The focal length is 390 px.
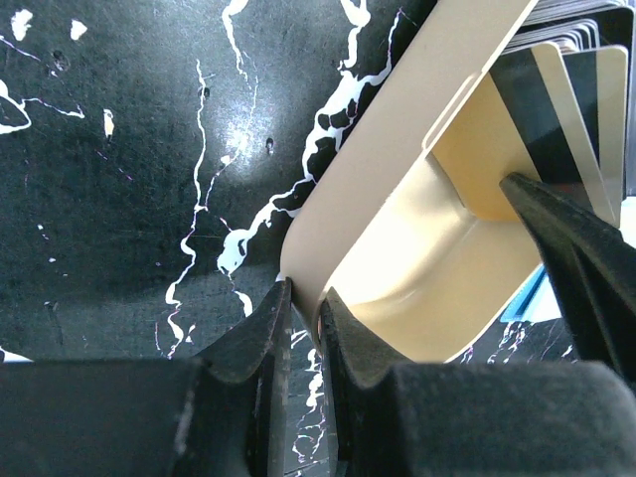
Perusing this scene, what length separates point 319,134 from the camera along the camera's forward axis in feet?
0.471

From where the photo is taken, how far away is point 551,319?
32.7 cm

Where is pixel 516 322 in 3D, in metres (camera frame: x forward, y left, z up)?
(0.300, -0.159, -0.063)

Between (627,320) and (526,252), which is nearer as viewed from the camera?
(627,320)

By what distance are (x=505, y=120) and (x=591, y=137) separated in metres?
0.026

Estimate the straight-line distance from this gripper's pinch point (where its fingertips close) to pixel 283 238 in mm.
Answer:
25

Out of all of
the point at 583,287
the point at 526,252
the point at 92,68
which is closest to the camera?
the point at 92,68

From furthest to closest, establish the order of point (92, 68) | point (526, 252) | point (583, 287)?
point (526, 252), point (583, 287), point (92, 68)

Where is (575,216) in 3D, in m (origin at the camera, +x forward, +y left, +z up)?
(0.118, -0.081, 0.008)

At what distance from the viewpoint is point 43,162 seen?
4.34 inches

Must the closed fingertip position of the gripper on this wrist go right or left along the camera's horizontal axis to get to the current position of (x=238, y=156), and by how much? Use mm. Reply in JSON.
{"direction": "left", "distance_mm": 23}

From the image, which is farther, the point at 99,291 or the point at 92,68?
the point at 99,291

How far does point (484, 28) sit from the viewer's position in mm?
108

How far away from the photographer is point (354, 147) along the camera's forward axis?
0.436 ft

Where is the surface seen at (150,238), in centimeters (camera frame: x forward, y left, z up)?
(13.6, 5.6, 0.1)

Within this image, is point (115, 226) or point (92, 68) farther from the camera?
point (115, 226)

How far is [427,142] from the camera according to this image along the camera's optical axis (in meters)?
0.111

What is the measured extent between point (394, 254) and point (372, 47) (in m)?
0.092

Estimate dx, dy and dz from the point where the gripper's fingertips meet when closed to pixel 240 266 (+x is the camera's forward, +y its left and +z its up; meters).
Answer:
(0.010, 0.027, 0.008)

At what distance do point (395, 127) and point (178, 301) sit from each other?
0.343ft

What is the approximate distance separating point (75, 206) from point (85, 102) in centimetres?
3.2

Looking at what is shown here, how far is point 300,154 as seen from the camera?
0.474 feet

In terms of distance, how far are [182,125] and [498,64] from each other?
0.098 meters

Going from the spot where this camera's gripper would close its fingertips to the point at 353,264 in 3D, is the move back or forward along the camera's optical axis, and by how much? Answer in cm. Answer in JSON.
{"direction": "forward", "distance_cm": 2.9}

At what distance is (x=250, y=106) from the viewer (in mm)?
127

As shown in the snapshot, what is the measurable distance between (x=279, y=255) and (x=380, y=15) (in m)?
0.097

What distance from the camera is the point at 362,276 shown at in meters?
0.185
